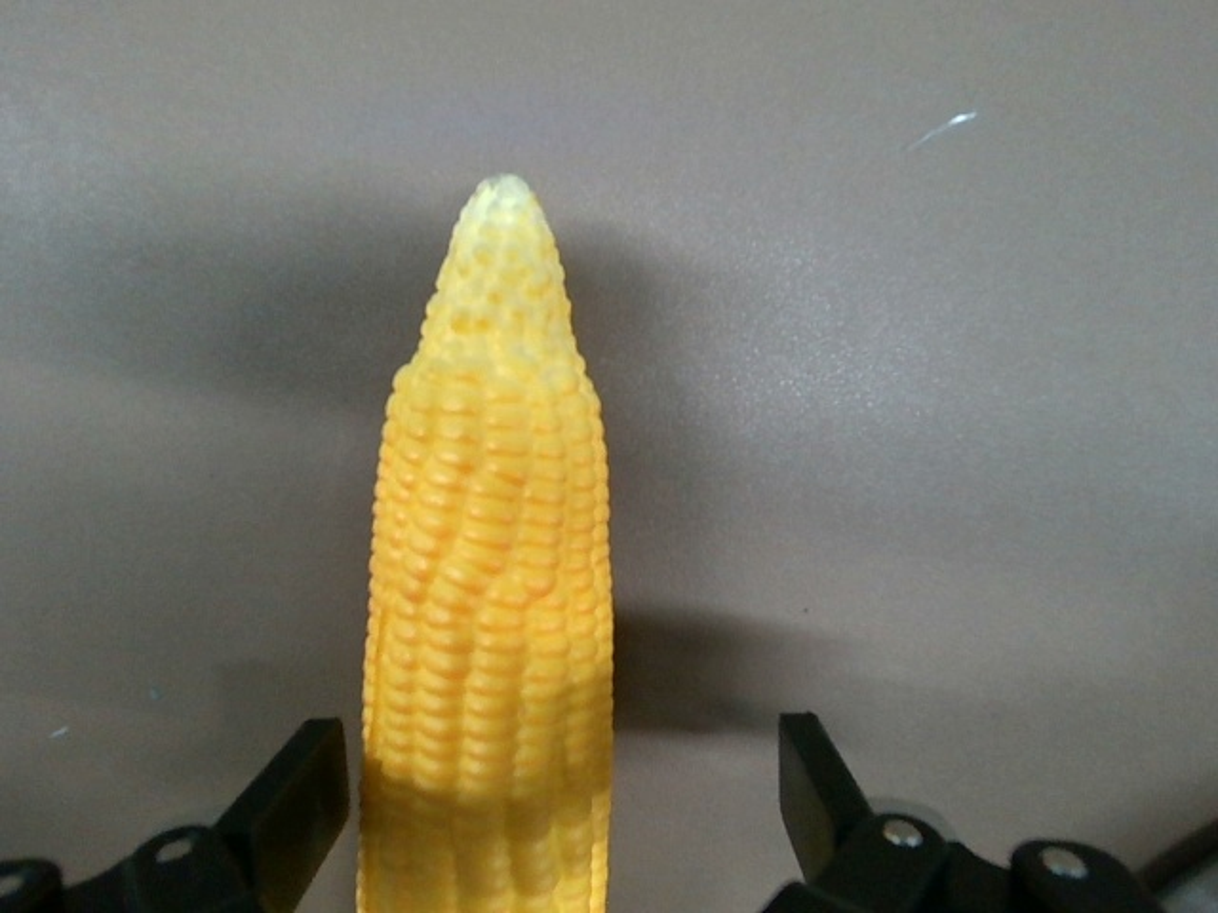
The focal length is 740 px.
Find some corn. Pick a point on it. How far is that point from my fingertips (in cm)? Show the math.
Where the fingertips would meet: pixel (565, 727), depth ~ 16.4 cm
Corn: pixel (488, 664), depth ~ 12.2 cm
Ahead = object depth - fingertip depth = 12.2 - 16.4 = -4.2 cm
Right of the fingertips ~ -1.0 cm
Down from the fingertips ~ -2.6 cm
Total distance = sqrt(ahead**2 + right**2 + down**2) = sqrt((-4.2)**2 + (-1.0)**2 + (-2.6)**2) = 5.0 cm
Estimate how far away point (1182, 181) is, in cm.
15.0
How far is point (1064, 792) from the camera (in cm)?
17.3
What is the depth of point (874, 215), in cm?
15.0
